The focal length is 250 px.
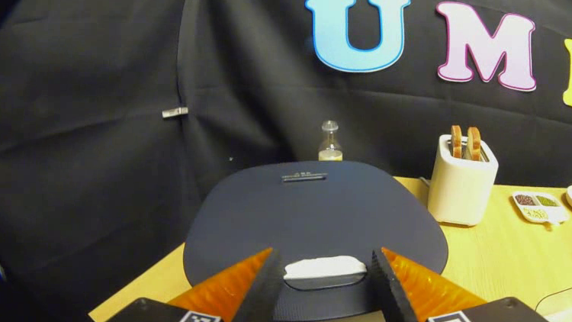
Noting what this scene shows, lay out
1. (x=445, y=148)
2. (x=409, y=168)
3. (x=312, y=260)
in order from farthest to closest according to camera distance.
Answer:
(x=409, y=168), (x=445, y=148), (x=312, y=260)

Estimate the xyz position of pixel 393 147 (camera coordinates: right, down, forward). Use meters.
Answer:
(0.341, -0.048, 0.719)

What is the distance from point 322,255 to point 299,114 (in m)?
0.680

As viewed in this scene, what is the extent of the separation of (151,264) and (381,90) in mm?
1067

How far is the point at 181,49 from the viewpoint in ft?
2.673

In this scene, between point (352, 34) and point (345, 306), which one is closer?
point (345, 306)

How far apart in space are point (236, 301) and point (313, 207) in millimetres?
147

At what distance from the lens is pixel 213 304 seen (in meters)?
0.094

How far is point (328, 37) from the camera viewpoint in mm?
671

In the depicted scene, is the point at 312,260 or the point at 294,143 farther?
the point at 294,143

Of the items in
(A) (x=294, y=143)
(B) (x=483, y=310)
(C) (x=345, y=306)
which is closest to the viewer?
(B) (x=483, y=310)

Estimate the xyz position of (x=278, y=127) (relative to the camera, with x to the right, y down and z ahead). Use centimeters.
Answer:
(-2.7, -13.1, 84.6)

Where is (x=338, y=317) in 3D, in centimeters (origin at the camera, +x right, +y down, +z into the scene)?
(2.7, 11.1, 12.0)

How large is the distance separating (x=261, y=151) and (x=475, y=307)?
34.90 inches

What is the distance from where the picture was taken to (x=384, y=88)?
2.175 ft

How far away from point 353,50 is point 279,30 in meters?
0.272

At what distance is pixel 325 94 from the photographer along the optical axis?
749mm

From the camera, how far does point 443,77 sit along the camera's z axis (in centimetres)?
57.2

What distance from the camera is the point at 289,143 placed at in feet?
2.806

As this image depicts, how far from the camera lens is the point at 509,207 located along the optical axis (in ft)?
1.350

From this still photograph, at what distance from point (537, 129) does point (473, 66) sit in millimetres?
338

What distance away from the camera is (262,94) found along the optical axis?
817 mm

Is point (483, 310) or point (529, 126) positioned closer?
point (483, 310)
